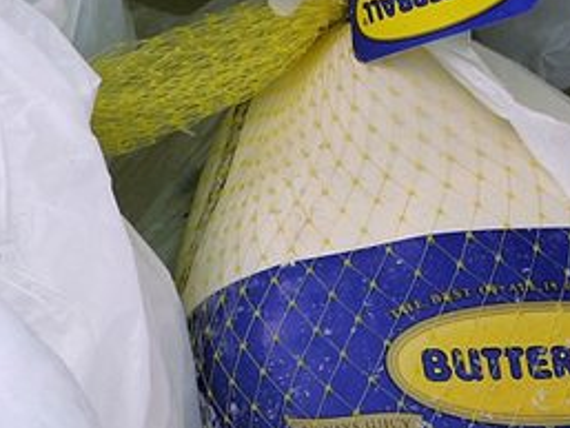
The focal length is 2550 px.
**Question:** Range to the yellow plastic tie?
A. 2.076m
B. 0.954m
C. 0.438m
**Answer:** B

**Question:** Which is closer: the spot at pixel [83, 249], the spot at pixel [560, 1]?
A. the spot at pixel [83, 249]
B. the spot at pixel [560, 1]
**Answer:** A

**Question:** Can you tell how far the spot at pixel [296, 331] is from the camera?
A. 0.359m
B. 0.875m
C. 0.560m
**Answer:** B

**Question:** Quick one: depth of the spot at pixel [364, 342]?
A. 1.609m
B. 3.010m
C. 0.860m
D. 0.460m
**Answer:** C

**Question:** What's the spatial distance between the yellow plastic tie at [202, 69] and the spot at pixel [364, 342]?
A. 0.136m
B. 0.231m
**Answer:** A

